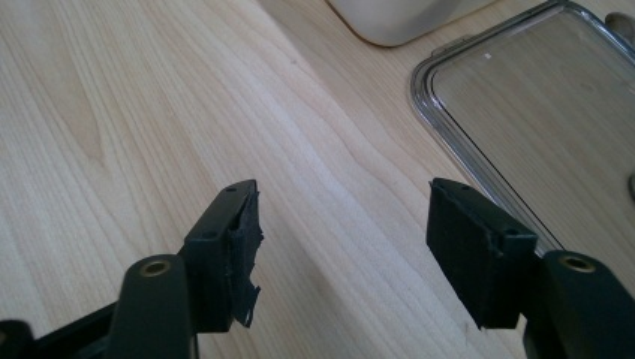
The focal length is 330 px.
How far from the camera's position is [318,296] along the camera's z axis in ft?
0.471

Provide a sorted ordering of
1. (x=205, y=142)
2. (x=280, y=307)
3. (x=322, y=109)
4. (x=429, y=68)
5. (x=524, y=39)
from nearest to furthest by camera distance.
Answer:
(x=280, y=307) < (x=205, y=142) < (x=322, y=109) < (x=429, y=68) < (x=524, y=39)

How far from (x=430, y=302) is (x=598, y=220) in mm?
124

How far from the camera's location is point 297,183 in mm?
162

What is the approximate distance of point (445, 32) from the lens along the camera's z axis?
0.228 meters

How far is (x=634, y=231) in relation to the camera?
0.634ft

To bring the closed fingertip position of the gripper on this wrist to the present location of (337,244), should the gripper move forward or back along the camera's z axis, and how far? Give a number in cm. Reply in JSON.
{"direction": "forward", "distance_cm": 4.2}

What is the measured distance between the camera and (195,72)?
175mm

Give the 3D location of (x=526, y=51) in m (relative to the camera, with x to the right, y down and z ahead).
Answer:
(0.153, -0.093, 0.235)

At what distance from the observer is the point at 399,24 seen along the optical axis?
0.188 m

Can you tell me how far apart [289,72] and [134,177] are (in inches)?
3.90

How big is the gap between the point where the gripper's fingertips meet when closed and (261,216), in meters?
0.054

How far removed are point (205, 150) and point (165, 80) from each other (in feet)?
0.152

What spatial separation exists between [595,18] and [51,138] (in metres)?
0.381

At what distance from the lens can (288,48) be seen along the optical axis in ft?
0.636

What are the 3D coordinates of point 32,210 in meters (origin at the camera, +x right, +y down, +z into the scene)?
(-0.118, 0.013, 0.134)

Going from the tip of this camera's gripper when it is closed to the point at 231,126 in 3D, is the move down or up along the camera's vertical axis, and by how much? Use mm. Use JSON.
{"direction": "up", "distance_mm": 34}

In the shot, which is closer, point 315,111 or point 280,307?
point 280,307

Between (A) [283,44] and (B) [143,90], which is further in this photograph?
(A) [283,44]

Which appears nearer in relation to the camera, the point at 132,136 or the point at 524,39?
the point at 132,136

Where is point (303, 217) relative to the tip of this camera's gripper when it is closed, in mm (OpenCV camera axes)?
(-15, 12, 43)

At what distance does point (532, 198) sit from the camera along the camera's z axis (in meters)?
0.187

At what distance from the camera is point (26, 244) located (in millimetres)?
129

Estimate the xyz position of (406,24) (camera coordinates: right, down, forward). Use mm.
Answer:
(52, -91, 190)

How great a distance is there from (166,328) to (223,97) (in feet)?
0.459

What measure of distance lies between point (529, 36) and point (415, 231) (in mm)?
189

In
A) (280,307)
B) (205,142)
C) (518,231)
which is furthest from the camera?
(205,142)
